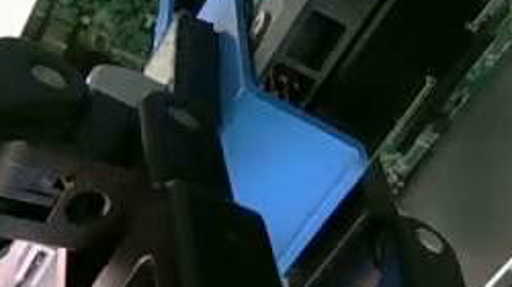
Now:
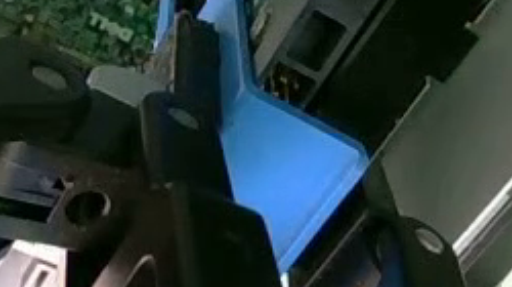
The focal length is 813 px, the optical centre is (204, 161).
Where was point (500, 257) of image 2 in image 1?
out of view
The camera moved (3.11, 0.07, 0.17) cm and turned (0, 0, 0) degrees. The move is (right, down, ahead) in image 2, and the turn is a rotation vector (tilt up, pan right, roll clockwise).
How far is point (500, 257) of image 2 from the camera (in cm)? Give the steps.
Same point in image 1: out of view, so can't triangulate
Depth by eye: about 35.1 cm
